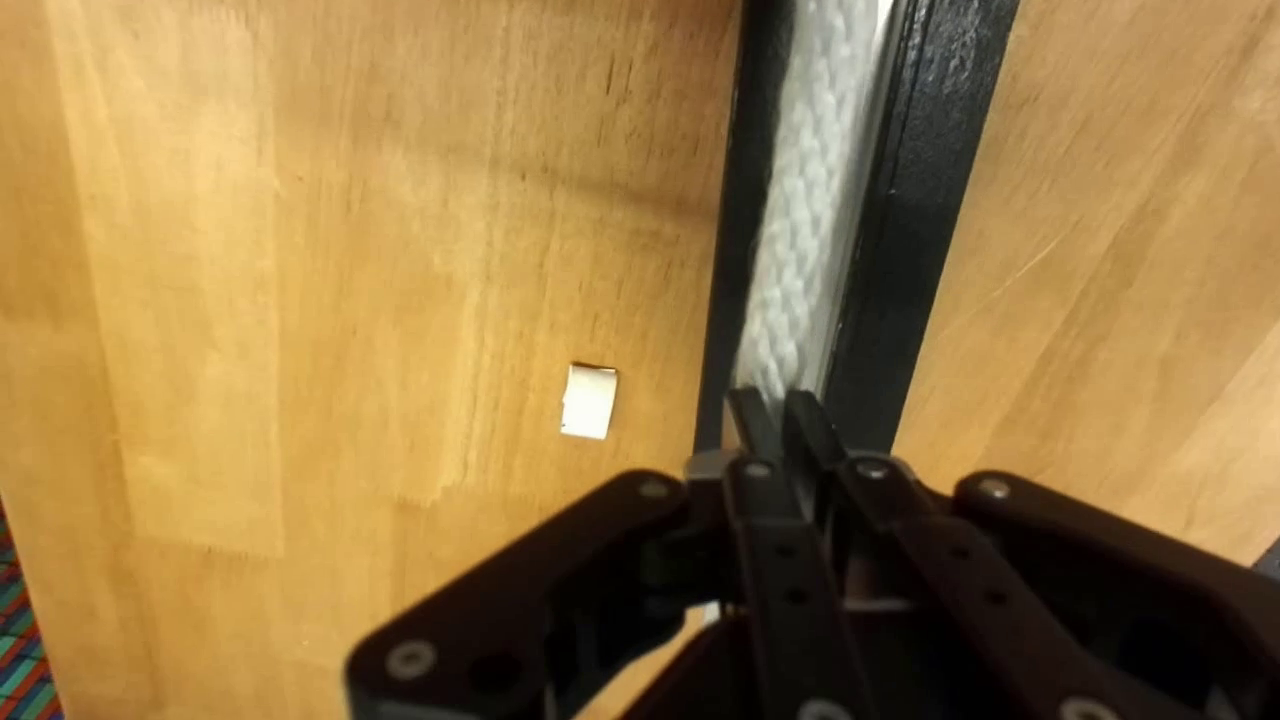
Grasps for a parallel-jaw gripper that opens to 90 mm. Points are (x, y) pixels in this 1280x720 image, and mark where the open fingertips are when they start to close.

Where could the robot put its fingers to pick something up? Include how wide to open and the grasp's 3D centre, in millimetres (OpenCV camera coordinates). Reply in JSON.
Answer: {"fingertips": [[541, 392], [640, 401]], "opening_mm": 43, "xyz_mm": [-23, 15, 318]}

